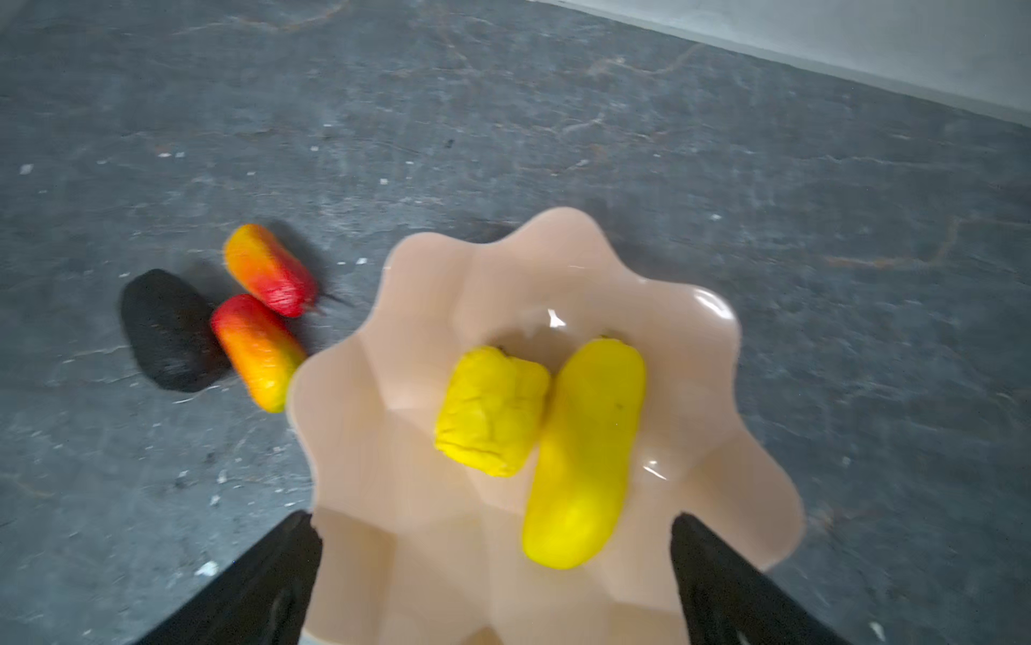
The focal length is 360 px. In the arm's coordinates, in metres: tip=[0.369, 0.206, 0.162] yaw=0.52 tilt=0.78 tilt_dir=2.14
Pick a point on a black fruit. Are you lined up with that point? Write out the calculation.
Black fruit: at (166, 314)
Going straight down, the gripper lands at: (506, 479)
Offset right in the picture ≈ -0.225 m
Offset up in the picture ≈ 0.098 m
Picture right, in the arm's axes = (cos(yaw), sin(yaw)) = (cos(0.52), sin(0.52)) = (0.868, 0.497)
Picture up, in the arm's axes = (-sin(yaw), cos(yaw)) = (-0.497, 0.868)
Move = offset right · picture right + offset up · picture up = -0.225 · (0.868, 0.497) + 0.098 · (-0.497, 0.868) = (-0.244, -0.027) m
Target = tip + move = (0.369, 0.206) + (-0.244, -0.027) = (0.125, 0.179) m
Distance to move = √((-0.244)² + (-0.027)²) = 0.245 m
Lined up (within 0.02 m)? 0.245 ≥ 0.02, so no
